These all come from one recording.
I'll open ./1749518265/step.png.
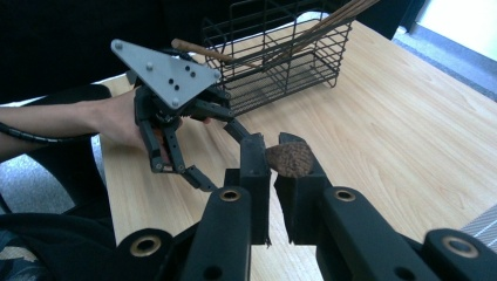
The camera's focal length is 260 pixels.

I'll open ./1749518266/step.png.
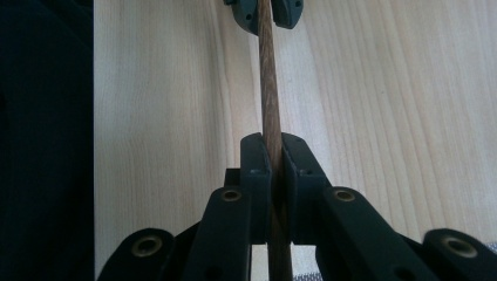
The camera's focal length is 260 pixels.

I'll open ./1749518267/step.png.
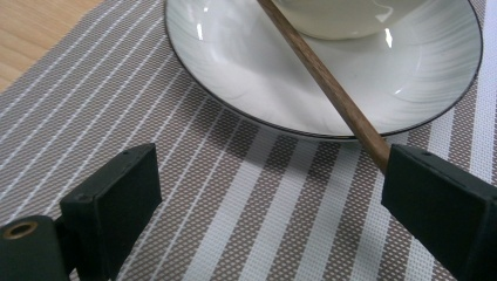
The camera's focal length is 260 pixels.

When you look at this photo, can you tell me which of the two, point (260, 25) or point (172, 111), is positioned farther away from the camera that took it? point (260, 25)
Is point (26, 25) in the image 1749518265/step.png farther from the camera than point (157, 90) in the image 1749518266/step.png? yep
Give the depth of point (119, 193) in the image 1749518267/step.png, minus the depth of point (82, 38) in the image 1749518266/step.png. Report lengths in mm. -121 mm
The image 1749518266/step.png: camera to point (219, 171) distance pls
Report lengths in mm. 166 mm
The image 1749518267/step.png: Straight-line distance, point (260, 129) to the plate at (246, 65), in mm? 43 mm
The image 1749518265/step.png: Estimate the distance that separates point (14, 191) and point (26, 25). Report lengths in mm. 742 mm
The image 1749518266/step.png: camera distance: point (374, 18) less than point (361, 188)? nope
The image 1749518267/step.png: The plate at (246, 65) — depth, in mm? 158 mm
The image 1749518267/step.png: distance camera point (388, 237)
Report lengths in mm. 121 mm
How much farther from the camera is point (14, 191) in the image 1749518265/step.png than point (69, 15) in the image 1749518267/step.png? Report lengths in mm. 977 mm
